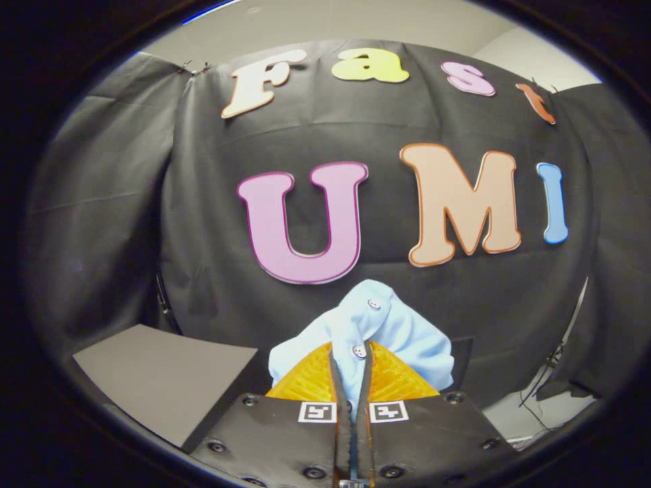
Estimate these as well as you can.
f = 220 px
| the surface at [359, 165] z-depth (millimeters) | 452 |
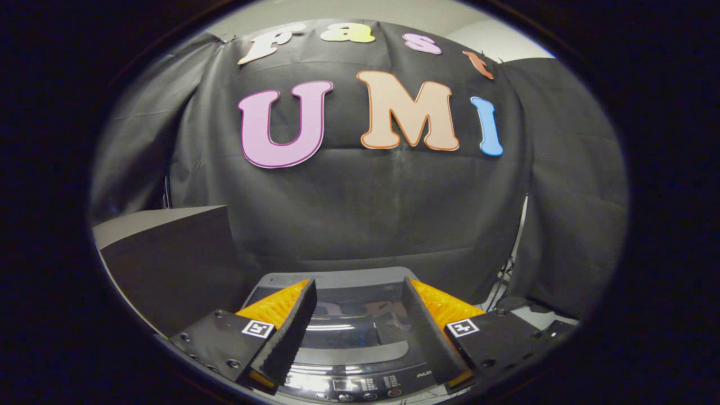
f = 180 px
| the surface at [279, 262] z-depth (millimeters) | 513 |
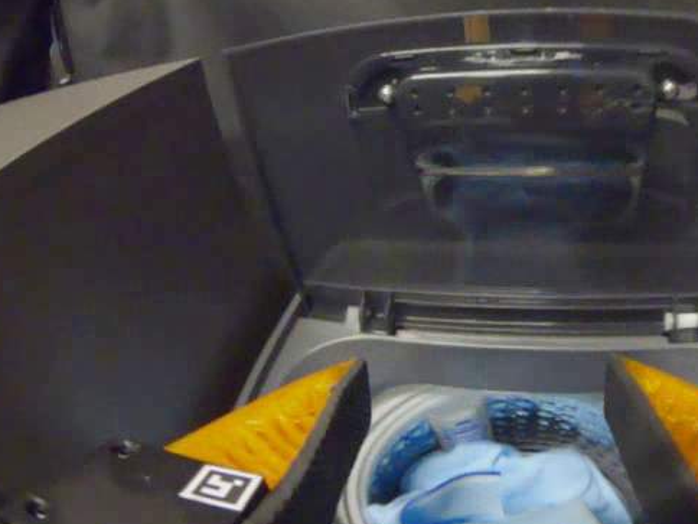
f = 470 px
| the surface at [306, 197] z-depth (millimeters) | 311 |
